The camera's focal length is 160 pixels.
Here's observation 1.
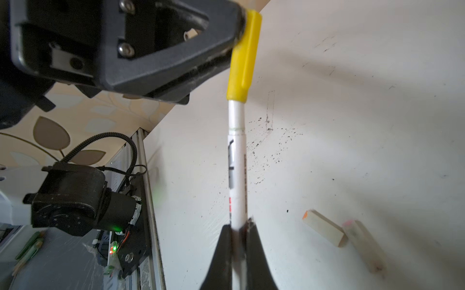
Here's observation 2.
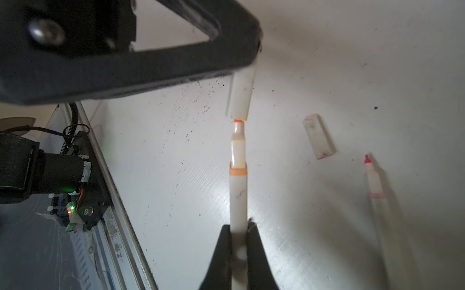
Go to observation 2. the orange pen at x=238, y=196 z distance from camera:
8.1 cm.
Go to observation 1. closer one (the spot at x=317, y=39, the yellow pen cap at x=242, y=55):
The yellow pen cap at x=242, y=55.
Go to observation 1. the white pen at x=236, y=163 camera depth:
8.2 cm.
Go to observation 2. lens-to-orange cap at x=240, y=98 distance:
7.1 cm.
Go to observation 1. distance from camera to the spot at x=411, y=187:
15.0 cm.
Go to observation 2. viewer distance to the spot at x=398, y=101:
13.3 cm.
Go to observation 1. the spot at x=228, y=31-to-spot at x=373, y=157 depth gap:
10.3 cm.
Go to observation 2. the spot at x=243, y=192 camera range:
8.1 cm.
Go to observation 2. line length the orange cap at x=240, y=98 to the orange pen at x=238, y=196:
4.4 cm.
